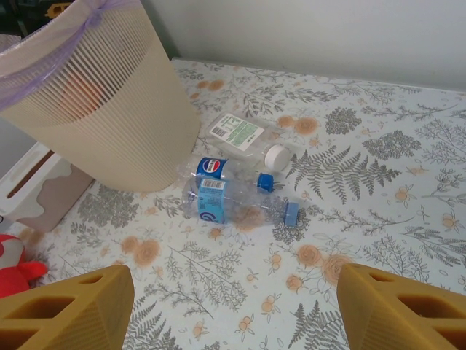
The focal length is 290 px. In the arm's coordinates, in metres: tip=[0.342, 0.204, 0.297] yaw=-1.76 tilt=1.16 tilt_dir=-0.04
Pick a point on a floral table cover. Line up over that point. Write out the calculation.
Floral table cover: pixel (378, 183)
Spot straight below the gripper: below the picture
Offset right in the picture: about 0.116 m
Offset up in the picture: about 0.204 m
Picture right, in the arm's axes = (cos(yaw), sin(yaw)) = (cos(-1.76), sin(-1.76)) = (-0.188, -0.982)
Picture up, in the arm's axes = (-sin(yaw), cos(yaw)) = (0.982, -0.188)
Move = offset right * picture right + offset up * picture up = 0.116 * (-0.188, -0.982) + 0.204 * (0.982, -0.188) = (0.179, -0.152) m
Goal = tip + move = (0.342, 0.204) + (0.179, -0.152) = (0.521, 0.052) m
Distance to move = sqrt(0.179^2 + (-0.152)^2) = 0.235 m
Already lined up (within 0.02 m)? 0.235 >= 0.02, so no
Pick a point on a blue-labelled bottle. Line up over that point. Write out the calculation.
Blue-labelled bottle: pixel (237, 206)
Spot straight below the gripper: below the picture
Offset right in the picture: about -0.078 m
Offset up in the picture: about 0.184 m
Picture right, in the arm's axes = (cos(yaw), sin(yaw)) = (cos(-1.76), sin(-1.76)) = (-0.188, -0.982)
Picture up, in the arm's axes = (-sin(yaw), cos(yaw)) = (0.982, -0.188)
Move = offset right * picture right + offset up * picture up = -0.078 * (-0.188, -0.982) + 0.184 * (0.982, -0.188) = (0.195, 0.042) m
Goal = tip + move = (0.342, 0.204) + (0.195, 0.042) = (0.537, 0.246) m
Distance to move = sqrt(0.195^2 + 0.042^2) = 0.199 m
Already lined up (within 0.02 m)? 0.199 >= 0.02, so no
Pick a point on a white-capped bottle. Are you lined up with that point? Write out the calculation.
White-capped bottle: pixel (244, 138)
Spot straight below the gripper: below the picture
Offset right in the picture: about -0.063 m
Offset up in the picture: about 0.311 m
Picture right, in the arm's axes = (cos(yaw), sin(yaw)) = (cos(-1.76), sin(-1.76)) = (-0.188, -0.982)
Picture up, in the arm's axes = (-sin(yaw), cos(yaw)) = (0.982, -0.188)
Move = offset right * picture right + offset up * picture up = -0.063 * (-0.188, -0.982) + 0.311 * (0.982, -0.188) = (0.317, 0.003) m
Goal = tip + move = (0.342, 0.204) + (0.317, 0.003) = (0.659, 0.207) m
Distance to move = sqrt(0.317^2 + 0.003^2) = 0.317 m
Lined up (within 0.02 m)? 0.317 >= 0.02, so no
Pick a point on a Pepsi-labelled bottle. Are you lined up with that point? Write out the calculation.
Pepsi-labelled bottle: pixel (215, 168)
Spot straight below the gripper: below the picture
Offset right in the picture: about -0.105 m
Offset up in the picture: about 0.248 m
Picture right, in the arm's axes = (cos(yaw), sin(yaw)) = (cos(-1.76), sin(-1.76)) = (-0.188, -0.982)
Picture up, in the arm's axes = (-sin(yaw), cos(yaw)) = (0.982, -0.188)
Move = offset right * picture right + offset up * picture up = -0.105 * (-0.188, -0.982) + 0.248 * (0.982, -0.188) = (0.263, 0.056) m
Goal = tip + move = (0.342, 0.204) + (0.263, 0.056) = (0.605, 0.260) m
Distance to move = sqrt(0.263^2 + 0.056^2) = 0.269 m
Lined up (within 0.02 m)? 0.269 >= 0.02, so no
